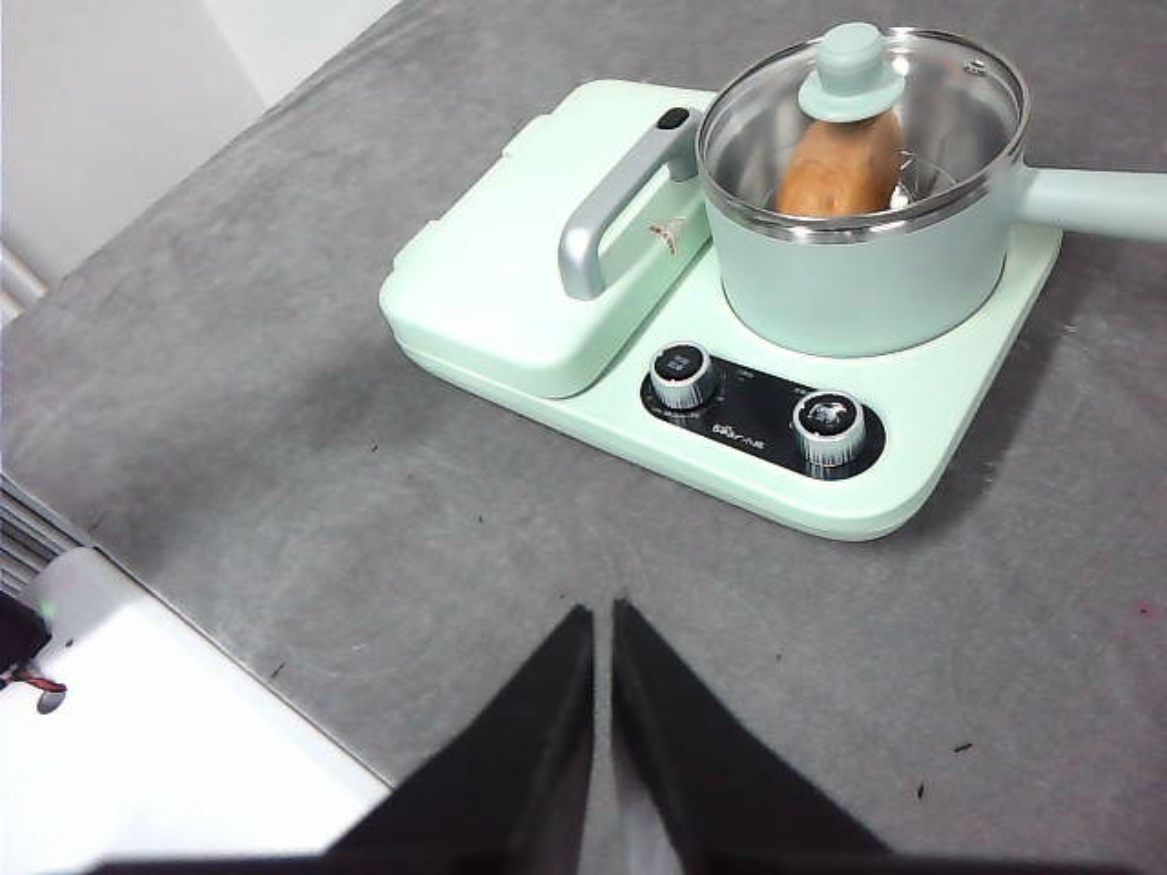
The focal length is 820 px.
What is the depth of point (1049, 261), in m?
0.44
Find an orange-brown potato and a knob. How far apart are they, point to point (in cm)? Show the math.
Orange-brown potato: at (845, 163), depth ≈ 40.3 cm
Knob: at (828, 418), depth ≈ 39.6 cm
Gap in the image plane ≈ 12.5 cm
Depth gap = 40.3 − 39.6 = 0.7 cm
Distance = √(gap in the image plane² + depth gap²) = √(12.5² + 0.7²) = 12.5 cm
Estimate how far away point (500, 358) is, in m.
0.47
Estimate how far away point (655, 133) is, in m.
0.48
